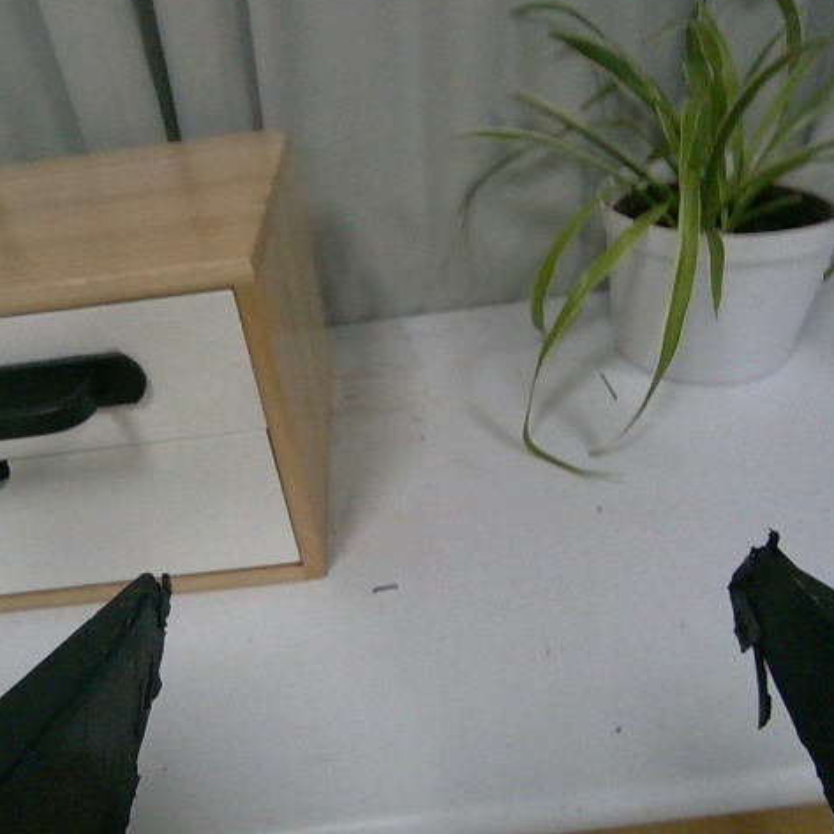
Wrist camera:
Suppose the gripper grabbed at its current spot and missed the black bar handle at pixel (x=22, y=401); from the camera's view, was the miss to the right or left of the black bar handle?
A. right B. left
A
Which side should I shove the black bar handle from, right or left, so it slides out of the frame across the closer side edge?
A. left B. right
B
